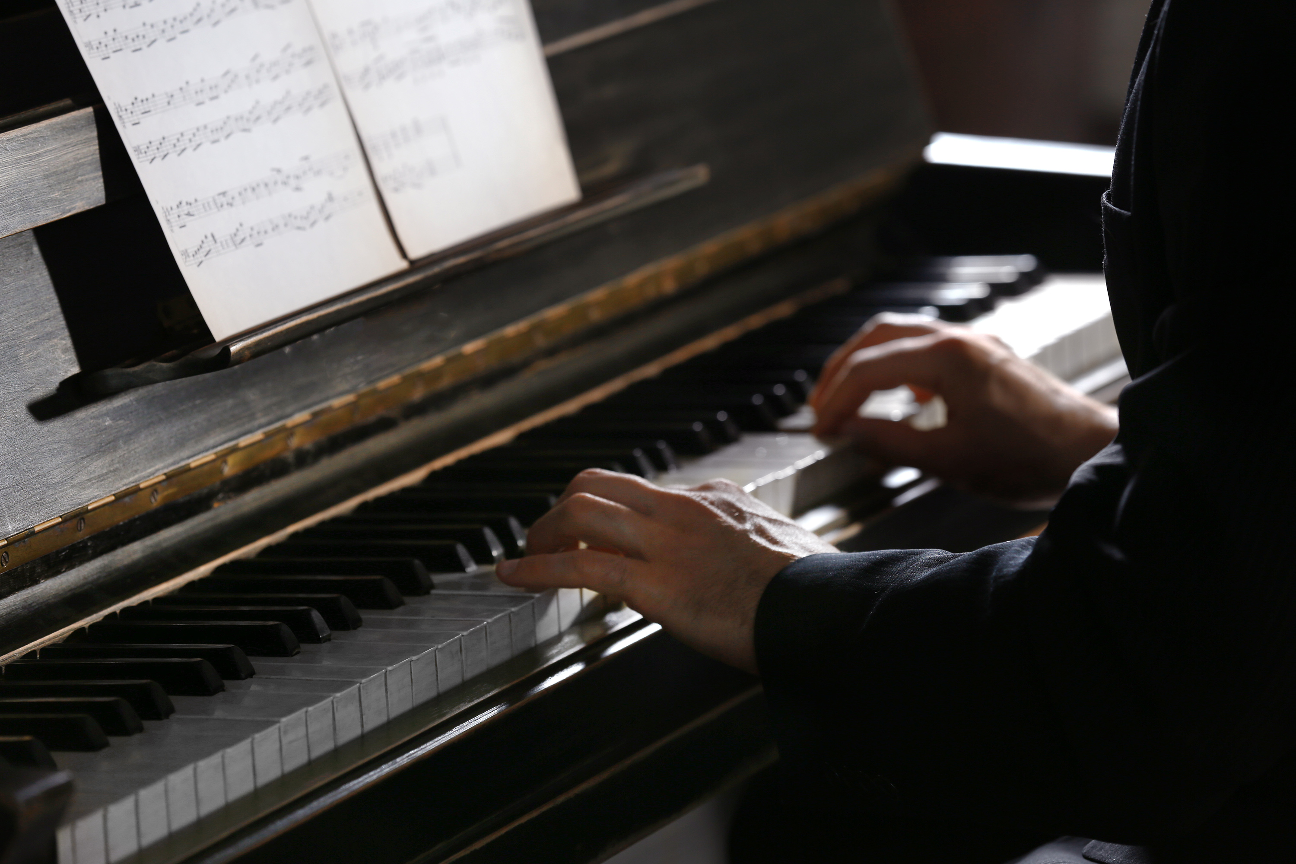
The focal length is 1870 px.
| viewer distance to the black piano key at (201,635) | 67 centimeters |
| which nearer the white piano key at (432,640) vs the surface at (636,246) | the white piano key at (432,640) |
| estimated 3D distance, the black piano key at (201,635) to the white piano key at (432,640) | 8 centimeters |
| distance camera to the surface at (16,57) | 72 centimeters |
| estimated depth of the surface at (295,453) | 78 centimeters |
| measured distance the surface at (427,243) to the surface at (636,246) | 15 centimeters |
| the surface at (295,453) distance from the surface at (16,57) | 19 centimeters |
